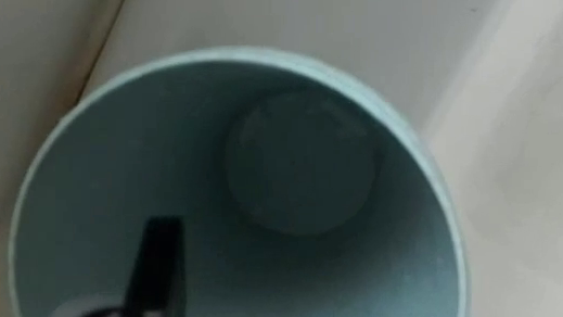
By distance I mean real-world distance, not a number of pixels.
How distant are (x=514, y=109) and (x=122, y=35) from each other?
0.846 ft

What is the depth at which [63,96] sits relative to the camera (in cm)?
30.5

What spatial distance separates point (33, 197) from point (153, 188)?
6.6 cm

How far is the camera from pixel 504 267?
47.7 cm

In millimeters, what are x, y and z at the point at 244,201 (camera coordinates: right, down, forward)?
(-14, 16, 289)

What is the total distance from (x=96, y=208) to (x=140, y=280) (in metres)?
0.064

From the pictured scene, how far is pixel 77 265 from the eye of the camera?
0.595ft

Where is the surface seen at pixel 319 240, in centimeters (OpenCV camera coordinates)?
(1.3, 2.9, 27.9)

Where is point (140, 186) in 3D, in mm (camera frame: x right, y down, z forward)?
(-38, 7, 212)

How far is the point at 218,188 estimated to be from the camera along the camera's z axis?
0.915 feet

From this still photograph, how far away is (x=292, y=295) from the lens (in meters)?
0.238

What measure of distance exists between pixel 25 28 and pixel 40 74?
0.080ft

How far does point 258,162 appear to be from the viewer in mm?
287

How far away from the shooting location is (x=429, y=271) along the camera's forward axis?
176 millimetres

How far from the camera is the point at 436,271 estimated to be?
0.553 ft

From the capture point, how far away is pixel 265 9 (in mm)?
291

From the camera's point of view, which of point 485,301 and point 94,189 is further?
point 485,301

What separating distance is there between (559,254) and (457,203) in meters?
0.066

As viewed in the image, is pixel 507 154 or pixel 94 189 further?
pixel 507 154
